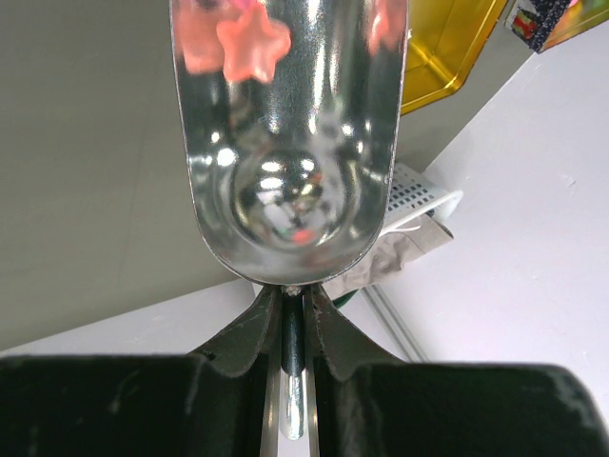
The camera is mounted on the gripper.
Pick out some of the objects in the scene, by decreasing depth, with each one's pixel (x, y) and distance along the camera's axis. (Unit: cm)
1. white plastic basket: [412, 195]; 53.0 cm
2. yellow plastic tray: [447, 38]; 36.7 cm
3. pink star-shaped candy: [196, 40]; 9.9 cm
4. pink star-shaped candy: [253, 44]; 9.7 cm
5. pink star-shaped candy: [388, 22]; 9.7 cm

